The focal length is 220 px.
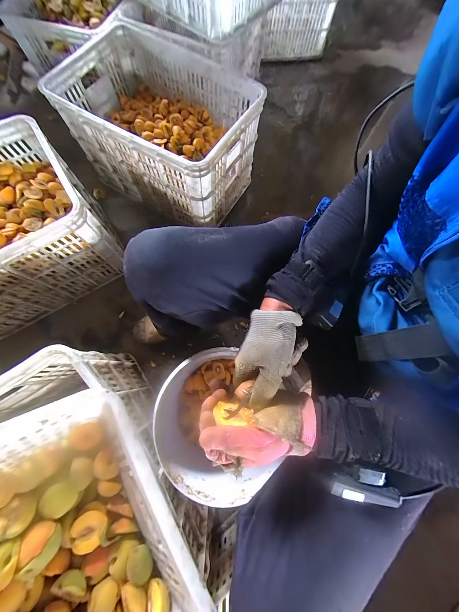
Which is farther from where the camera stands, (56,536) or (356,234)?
(56,536)

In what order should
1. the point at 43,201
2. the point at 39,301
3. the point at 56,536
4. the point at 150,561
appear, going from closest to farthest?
the point at 56,536
the point at 150,561
the point at 43,201
the point at 39,301

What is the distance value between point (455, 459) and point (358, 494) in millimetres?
104

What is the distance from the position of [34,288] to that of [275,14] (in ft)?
4.382

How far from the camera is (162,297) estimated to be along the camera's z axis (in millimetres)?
273

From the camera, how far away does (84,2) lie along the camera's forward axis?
0.622 m

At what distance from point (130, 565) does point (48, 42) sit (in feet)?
4.151

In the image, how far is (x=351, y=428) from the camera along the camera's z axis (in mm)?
246

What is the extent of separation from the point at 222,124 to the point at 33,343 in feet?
3.234

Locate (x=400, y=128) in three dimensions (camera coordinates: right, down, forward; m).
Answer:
(0.183, -0.190, 0.232)

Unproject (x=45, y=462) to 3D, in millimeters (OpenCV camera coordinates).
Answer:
(-293, 249, 345)

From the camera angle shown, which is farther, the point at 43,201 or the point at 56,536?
the point at 43,201

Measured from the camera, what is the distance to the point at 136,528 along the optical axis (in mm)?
382

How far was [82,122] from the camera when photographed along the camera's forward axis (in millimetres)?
566

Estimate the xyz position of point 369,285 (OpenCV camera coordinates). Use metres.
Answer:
(0.194, -0.028, 0.299)

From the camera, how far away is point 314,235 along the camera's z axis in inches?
11.93

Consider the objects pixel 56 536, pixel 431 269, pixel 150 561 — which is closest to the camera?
pixel 431 269

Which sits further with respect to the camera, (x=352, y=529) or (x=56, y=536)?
(x=56, y=536)

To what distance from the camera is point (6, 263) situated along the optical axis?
0.472 m

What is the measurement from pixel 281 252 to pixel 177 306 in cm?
16.3

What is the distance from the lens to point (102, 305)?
0.719 meters

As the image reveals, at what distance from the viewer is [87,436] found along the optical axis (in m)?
0.380

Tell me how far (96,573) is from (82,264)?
648mm
